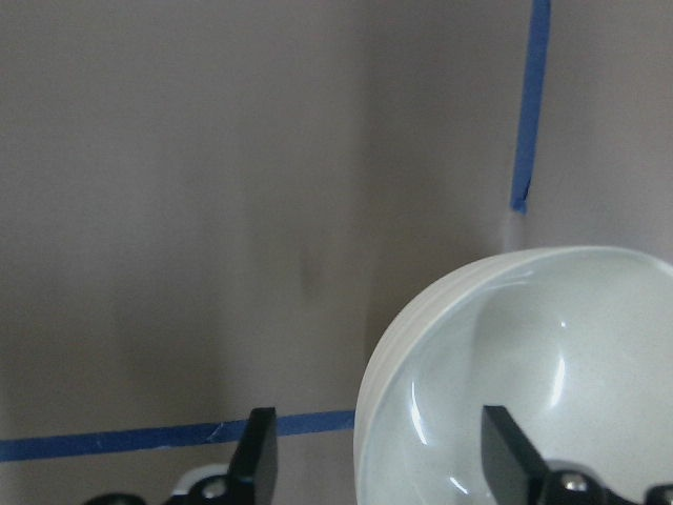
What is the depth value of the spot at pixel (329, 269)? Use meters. 0.213 m
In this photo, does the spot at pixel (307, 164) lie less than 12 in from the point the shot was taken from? yes
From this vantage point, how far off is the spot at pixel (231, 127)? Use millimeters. 192 mm
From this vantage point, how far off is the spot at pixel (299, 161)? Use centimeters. 20.1 cm
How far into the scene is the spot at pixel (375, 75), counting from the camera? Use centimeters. 20.1 cm
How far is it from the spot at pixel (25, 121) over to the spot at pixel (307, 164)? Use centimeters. 10.4 cm
